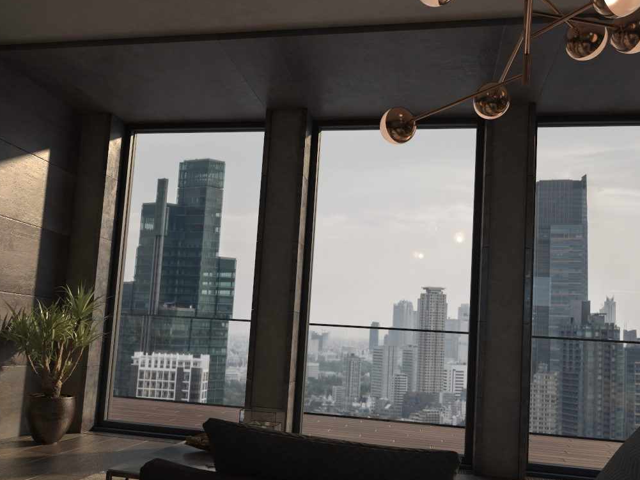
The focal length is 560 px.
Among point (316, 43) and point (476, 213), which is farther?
point (476, 213)

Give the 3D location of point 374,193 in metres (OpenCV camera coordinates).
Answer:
(0.49, -0.41, 5.16)

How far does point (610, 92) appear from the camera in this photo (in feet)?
14.7

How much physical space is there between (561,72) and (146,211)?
382 cm

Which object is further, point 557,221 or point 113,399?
point 113,399

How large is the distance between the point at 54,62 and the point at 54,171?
1.03 meters

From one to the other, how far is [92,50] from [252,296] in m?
2.37

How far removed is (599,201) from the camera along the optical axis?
188 inches

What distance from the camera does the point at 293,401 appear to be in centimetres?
482

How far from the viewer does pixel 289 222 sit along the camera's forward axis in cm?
498

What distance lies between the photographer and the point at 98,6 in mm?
3853

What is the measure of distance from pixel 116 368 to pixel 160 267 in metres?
1.06

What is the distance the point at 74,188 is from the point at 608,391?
508 centimetres

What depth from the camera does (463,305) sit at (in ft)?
15.8

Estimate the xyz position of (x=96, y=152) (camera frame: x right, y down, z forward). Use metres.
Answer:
(-2.14, -0.83, 5.49)

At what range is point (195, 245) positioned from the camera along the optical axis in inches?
213

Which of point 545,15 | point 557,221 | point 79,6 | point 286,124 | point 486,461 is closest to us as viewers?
point 545,15

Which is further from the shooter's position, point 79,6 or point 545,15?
point 79,6

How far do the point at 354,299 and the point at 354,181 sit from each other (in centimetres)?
108

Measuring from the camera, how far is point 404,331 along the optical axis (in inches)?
192

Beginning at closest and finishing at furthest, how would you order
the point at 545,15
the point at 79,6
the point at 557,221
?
the point at 545,15, the point at 79,6, the point at 557,221

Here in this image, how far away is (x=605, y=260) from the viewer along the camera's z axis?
4.66m

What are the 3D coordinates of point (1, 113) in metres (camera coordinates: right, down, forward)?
(-2.52, -1.00, 4.57)
